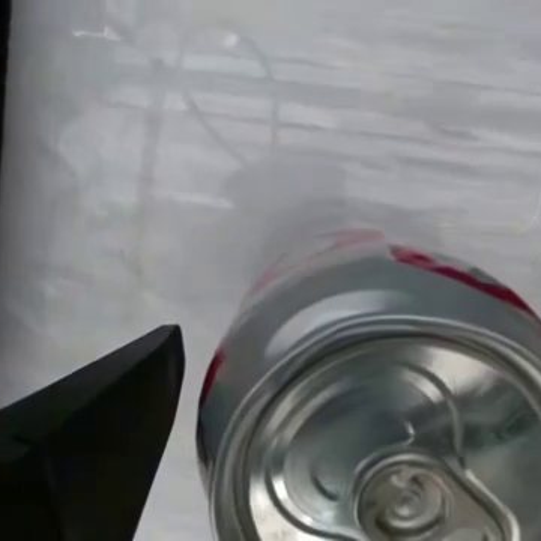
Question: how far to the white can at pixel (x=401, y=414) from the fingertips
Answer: Roughly 3.3cm

